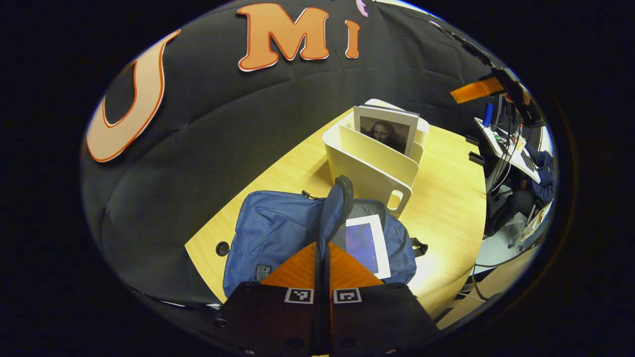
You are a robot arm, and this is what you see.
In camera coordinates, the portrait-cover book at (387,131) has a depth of 35.8 cm.
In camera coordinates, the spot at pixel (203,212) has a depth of 41.3 cm.
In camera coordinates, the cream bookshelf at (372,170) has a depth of 31.7 cm.
